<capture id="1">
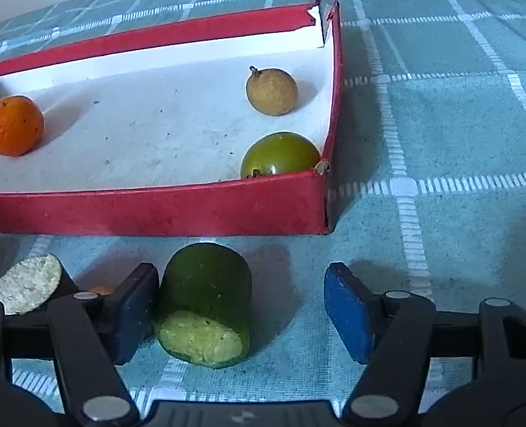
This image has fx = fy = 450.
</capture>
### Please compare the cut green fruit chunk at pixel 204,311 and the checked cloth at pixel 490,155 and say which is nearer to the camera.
Should be the cut green fruit chunk.

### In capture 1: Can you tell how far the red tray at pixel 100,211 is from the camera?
7.6 in from the camera.

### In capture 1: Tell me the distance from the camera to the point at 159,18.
Somewhere near 17.6 in.

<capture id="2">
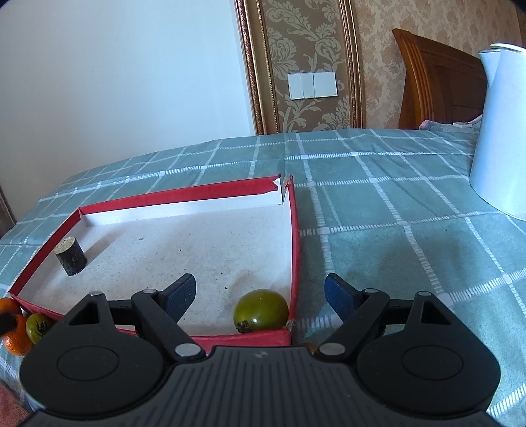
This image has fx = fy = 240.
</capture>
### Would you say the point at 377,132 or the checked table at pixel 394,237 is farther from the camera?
Probably the point at 377,132.

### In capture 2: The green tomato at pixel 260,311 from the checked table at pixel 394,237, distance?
6.2 in

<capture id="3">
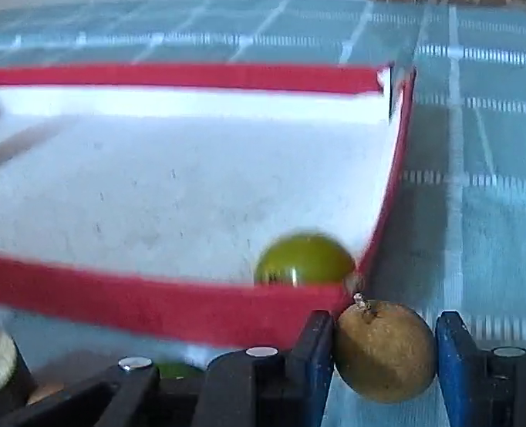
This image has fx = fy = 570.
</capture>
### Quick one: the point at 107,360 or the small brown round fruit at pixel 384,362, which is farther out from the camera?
The point at 107,360 sits farther back.

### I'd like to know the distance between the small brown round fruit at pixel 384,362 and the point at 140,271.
It comes to 5.4 in.

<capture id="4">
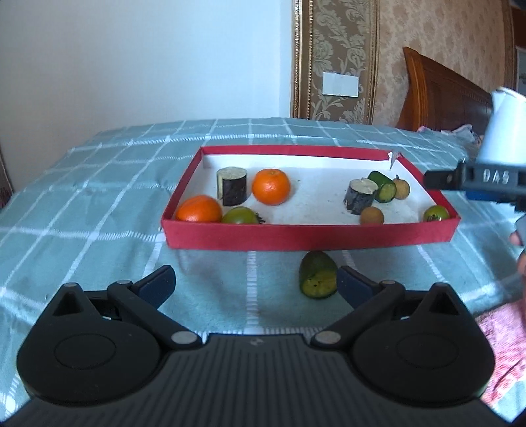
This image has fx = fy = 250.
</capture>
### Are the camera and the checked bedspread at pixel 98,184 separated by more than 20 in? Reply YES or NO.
NO.

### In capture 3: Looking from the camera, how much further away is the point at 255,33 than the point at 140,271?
About 10.8 in further away.

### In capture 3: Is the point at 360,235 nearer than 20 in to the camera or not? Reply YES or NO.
YES.

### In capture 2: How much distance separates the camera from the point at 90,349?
1.8 in, roughly.

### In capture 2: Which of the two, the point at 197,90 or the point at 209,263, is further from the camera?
I think the point at 197,90.

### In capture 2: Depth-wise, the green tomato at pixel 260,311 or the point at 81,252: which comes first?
That would be the green tomato at pixel 260,311.

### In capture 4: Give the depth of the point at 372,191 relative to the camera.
9.8 in.

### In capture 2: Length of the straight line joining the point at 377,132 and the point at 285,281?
~18.6 in

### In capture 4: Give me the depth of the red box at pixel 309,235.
8.0 in.

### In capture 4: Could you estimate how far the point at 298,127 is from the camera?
22.0 in or so.

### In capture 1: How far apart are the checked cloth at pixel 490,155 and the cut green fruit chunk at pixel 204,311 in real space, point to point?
It comes to 6.3 in.

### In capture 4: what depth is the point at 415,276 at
It's about 7.3 in away.

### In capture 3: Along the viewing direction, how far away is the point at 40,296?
8.2 in or so.

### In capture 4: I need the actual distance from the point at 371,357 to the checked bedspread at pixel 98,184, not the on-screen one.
They're about 15.6 in apart.

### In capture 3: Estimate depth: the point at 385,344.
Around 5.0 in.

